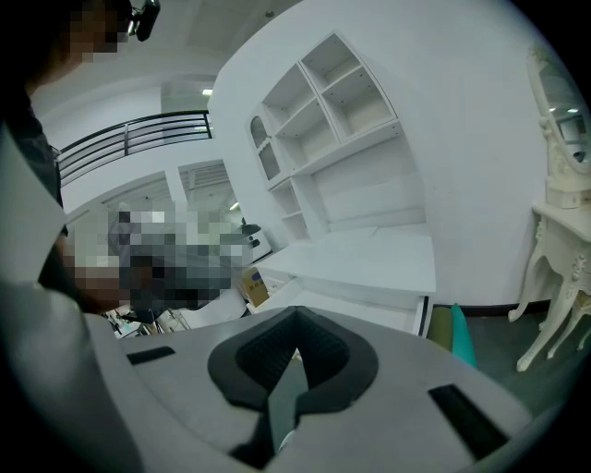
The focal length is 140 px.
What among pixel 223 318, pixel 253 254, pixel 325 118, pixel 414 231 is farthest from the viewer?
pixel 253 254

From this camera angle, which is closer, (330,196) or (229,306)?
(330,196)

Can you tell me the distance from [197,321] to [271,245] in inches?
50.65

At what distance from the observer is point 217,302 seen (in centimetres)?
113.4

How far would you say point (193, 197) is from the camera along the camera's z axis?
3146mm

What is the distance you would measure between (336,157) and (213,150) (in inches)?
93.66

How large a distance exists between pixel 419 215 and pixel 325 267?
0.639 meters

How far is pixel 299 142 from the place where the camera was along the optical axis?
0.994 meters

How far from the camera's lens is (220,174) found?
286.8cm

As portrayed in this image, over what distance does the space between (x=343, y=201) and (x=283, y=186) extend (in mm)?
480

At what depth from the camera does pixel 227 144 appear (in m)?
1.830

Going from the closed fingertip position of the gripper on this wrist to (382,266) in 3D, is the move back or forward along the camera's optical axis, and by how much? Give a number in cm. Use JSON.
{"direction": "forward", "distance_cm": 34.2}

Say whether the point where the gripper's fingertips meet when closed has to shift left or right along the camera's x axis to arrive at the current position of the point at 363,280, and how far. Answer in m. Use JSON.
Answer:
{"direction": "right", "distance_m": 0.225}

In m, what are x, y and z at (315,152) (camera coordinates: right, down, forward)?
(0.138, -0.647, 0.963)

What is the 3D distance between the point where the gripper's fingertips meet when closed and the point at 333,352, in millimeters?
54

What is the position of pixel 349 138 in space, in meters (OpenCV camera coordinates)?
(0.248, -0.473, 0.557)

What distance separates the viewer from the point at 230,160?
6.348 ft

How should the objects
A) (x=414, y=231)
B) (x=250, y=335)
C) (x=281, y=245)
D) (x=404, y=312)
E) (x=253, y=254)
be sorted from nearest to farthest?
1. (x=250, y=335)
2. (x=404, y=312)
3. (x=414, y=231)
4. (x=253, y=254)
5. (x=281, y=245)

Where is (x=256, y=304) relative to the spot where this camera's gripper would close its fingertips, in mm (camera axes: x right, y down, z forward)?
(-387, 590, 1127)

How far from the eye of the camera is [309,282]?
686 mm

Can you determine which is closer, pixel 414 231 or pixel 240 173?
pixel 414 231

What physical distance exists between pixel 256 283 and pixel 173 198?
1831mm

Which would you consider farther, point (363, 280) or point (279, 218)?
point (279, 218)

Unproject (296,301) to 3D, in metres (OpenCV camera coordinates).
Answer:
(-0.002, 0.313, 0.643)

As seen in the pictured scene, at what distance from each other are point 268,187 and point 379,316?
111.0 centimetres

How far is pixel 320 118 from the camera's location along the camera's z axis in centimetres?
78.0

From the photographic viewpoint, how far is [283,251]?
3.530ft
